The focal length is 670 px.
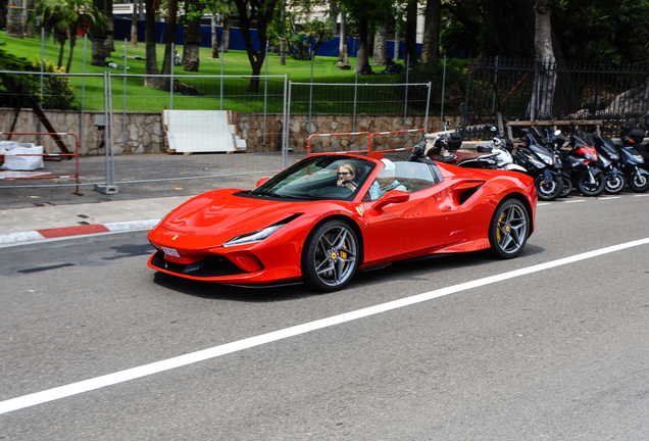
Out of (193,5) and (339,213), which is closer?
(339,213)

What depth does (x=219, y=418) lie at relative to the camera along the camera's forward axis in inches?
143

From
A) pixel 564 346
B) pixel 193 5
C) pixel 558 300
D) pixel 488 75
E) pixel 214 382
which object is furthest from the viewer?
pixel 193 5

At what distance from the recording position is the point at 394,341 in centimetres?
493

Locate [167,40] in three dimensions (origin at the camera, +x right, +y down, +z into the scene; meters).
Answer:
(-6.43, -7.39, 27.48)

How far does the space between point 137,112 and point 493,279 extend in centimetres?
1511

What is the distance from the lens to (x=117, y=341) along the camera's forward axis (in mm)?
4789

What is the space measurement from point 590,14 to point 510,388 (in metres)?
28.5

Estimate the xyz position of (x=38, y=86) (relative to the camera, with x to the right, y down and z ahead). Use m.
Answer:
(-7.63, -3.58, 17.84)

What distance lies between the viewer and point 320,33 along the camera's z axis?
51812 millimetres

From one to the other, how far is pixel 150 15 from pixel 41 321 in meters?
26.5

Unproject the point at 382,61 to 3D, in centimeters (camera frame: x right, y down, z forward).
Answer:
(481, -1325, 5591)

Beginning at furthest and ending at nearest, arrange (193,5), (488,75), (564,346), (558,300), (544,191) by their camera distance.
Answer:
(193,5)
(488,75)
(544,191)
(558,300)
(564,346)

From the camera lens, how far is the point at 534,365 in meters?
4.50

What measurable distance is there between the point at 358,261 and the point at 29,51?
31.6 m

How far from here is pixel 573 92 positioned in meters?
18.8

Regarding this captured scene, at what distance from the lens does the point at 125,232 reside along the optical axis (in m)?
9.42

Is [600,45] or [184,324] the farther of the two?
[600,45]

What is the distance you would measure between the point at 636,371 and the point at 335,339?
205 centimetres

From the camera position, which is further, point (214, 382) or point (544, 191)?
point (544, 191)

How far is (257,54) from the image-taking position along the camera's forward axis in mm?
26828

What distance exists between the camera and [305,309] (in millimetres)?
5637

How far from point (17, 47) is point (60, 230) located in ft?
94.8
